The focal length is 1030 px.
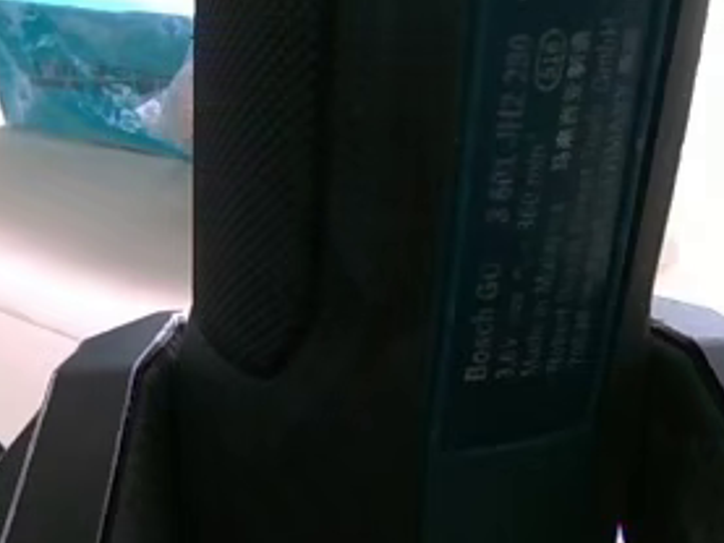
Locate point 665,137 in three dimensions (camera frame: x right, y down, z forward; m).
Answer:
(0.019, -0.008, 0.066)

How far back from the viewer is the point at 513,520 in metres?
0.07

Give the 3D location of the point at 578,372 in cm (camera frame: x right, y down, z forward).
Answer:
(1.5, 0.7, 7.1)

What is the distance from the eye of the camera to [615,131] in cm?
6.4

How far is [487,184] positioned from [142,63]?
567mm

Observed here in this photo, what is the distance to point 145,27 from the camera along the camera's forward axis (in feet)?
1.93

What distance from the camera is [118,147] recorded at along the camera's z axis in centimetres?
63.0

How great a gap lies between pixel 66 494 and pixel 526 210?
0.112ft

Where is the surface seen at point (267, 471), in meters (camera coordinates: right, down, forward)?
(-0.007, 0.014, 0.073)

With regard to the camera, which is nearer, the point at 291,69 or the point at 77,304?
the point at 291,69

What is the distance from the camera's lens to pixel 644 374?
0.250 ft

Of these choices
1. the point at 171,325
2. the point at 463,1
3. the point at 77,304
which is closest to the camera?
the point at 463,1

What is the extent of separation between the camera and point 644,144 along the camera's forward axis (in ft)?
0.21

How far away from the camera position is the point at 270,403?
0.233 ft

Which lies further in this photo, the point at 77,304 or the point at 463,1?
the point at 77,304

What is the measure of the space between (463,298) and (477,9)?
0.058 ft

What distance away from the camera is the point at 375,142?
0.06m

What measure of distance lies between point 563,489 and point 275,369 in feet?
0.07

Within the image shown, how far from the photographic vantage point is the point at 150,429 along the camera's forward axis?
0.07 meters

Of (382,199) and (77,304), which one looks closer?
(382,199)

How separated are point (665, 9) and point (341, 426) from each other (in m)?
0.03

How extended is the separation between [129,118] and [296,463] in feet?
1.90

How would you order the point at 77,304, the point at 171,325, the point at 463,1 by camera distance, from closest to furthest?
the point at 463,1 → the point at 171,325 → the point at 77,304
